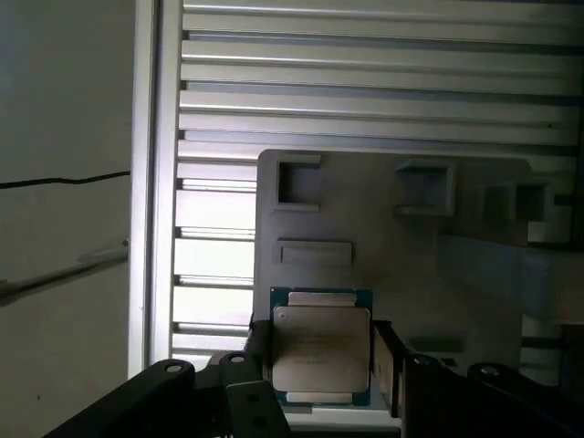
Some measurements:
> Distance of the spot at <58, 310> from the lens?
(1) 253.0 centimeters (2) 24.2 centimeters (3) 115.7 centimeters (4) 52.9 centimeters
3
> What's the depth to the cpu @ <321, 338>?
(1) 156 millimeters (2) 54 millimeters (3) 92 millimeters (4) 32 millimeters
1
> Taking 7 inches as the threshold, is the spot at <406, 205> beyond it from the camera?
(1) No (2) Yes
2
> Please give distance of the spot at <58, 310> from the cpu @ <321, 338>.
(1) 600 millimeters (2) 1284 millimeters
2
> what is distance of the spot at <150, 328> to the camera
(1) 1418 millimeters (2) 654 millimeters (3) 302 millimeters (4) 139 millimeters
3
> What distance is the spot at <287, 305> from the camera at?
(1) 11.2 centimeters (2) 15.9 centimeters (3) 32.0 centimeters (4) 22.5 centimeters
2
